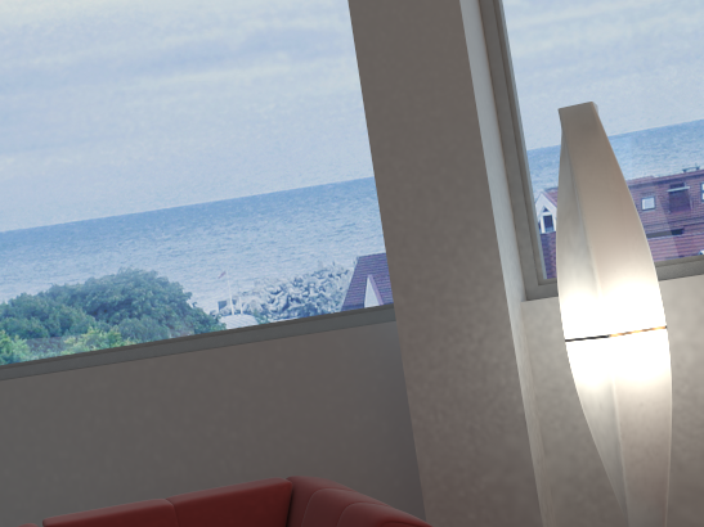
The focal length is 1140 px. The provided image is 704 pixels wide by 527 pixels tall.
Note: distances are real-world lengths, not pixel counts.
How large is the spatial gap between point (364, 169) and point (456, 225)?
24.0 inches

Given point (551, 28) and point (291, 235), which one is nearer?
point (551, 28)

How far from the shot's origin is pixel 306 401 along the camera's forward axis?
4340 mm

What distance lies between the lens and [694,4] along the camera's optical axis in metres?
3.99

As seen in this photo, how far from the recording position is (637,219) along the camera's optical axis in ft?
11.7

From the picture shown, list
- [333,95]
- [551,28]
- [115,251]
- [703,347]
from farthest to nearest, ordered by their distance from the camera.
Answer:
[115,251]
[333,95]
[551,28]
[703,347]

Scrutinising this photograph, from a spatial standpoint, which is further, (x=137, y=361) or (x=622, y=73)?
(x=137, y=361)

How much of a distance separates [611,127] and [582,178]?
606 mm

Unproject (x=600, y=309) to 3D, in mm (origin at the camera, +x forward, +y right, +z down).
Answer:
(3471, 747, 138)

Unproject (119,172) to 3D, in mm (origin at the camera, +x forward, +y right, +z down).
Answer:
(4802, -988, -384)

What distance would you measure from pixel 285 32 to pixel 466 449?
1.80 meters

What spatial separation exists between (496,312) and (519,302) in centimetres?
18

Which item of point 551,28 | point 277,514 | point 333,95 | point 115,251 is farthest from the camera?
point 115,251

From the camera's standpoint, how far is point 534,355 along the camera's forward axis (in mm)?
4035

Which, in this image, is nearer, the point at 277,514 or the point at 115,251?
the point at 277,514

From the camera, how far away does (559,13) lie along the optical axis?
415 centimetres

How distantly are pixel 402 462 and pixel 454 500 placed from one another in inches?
13.2

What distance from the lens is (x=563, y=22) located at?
4.14 metres

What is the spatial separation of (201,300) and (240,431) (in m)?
0.58

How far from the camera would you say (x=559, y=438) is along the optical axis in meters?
4.00

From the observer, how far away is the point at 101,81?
15.9ft

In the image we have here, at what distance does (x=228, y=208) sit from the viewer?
4615 millimetres

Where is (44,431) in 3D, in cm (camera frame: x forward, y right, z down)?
(476, -130, 71)
